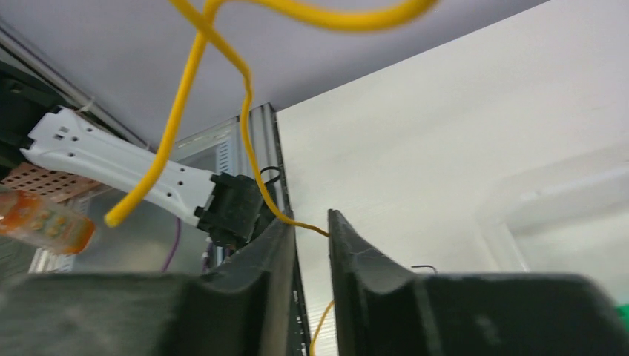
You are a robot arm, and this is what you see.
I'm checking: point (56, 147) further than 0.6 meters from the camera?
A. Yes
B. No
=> B
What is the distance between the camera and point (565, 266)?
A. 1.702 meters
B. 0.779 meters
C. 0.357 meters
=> C
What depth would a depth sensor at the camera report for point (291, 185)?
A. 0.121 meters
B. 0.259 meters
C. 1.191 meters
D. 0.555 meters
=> D
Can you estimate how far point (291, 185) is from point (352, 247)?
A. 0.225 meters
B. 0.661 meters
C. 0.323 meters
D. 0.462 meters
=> D
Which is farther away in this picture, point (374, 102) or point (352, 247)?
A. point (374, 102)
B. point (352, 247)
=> A
